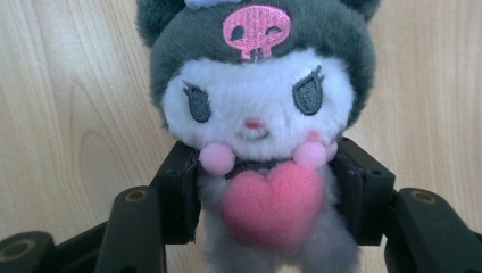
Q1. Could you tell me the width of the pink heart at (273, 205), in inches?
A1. 1.0 in.

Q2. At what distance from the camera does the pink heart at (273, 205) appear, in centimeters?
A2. 6.8 cm.

